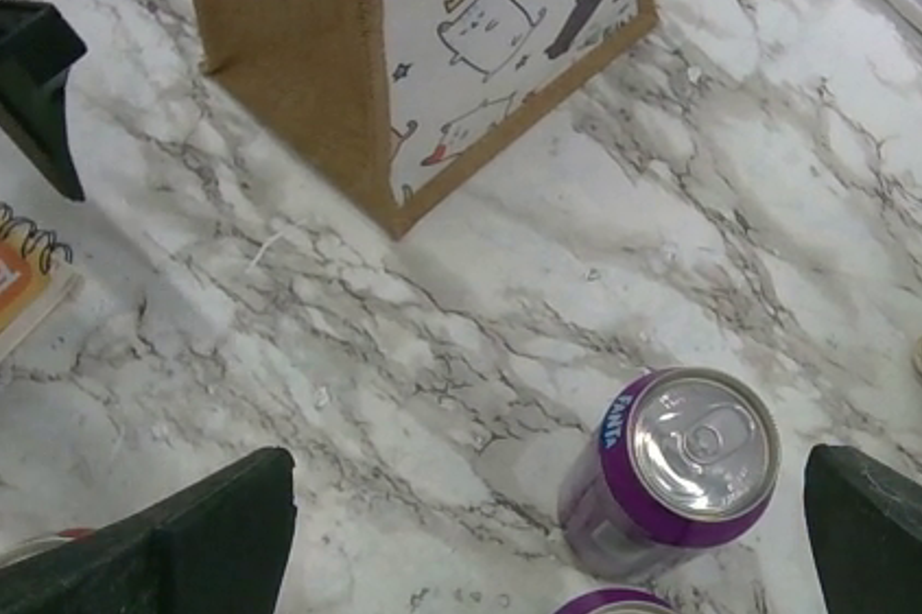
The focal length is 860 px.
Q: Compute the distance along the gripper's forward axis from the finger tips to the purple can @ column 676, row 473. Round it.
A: Looks like 0.07 metres.
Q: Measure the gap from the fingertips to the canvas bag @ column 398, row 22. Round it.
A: roughly 0.23 metres
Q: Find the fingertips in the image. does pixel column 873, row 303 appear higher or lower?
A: In the image, pixel column 873, row 303 appears higher than the fingertips.
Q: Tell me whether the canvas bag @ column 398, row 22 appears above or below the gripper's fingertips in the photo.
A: The canvas bag @ column 398, row 22 appears above the gripper's fingertips in the photo.
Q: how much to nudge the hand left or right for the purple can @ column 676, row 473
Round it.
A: 0.04 metres to the right to line up with the purple can @ column 676, row 473.
